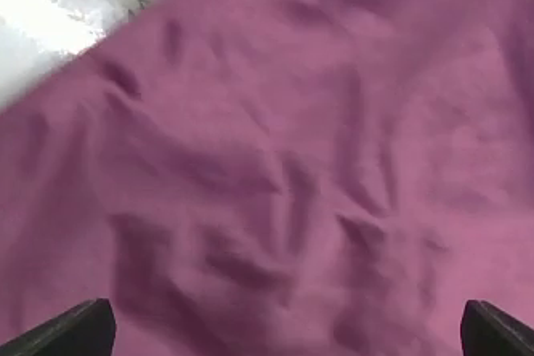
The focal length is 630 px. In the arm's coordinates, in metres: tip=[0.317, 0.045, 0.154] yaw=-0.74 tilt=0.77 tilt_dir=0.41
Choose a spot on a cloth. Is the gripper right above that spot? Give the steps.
Cloth: at (436, 164)
Going straight down, the gripper lands at: (181, 225)
Offset right in the image ≈ 0.128 m
Offset up in the image ≈ 0.022 m
Image right, in the arm's axes = (cos(yaw), sin(yaw)) = (cos(-0.74), sin(-0.74)) = (0.738, -0.674)
Image up, in the arm's axes = (-sin(yaw), cos(yaw)) = (0.674, 0.738)
Move = offset right × image right + offset up × image up = 0.128 × (0.738, -0.674) + 0.022 × (0.674, 0.738) = (0.109, -0.070) m
Target = tip + move = (0.317, 0.045) + (0.109, -0.070) = (0.426, -0.025) m
Length of the move = √(0.109² + (-0.070)²) = 0.130 m
Lined up (within 0.02 m)? 0.130 ≥ 0.02, so no
